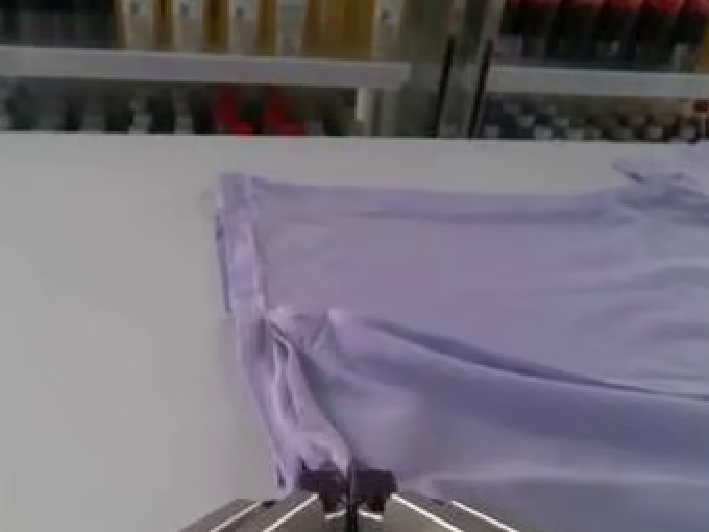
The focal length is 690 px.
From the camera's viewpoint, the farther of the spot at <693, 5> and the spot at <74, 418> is the spot at <693, 5>.
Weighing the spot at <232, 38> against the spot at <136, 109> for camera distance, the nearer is the spot at <232, 38>.
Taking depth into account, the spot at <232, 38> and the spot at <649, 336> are 80.9 centimeters apart.
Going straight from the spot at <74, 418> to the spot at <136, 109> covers 100.4 centimeters.
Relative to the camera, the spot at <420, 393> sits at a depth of 28.6 centimeters.
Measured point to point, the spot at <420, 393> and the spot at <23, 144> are 34.6 centimeters apart.
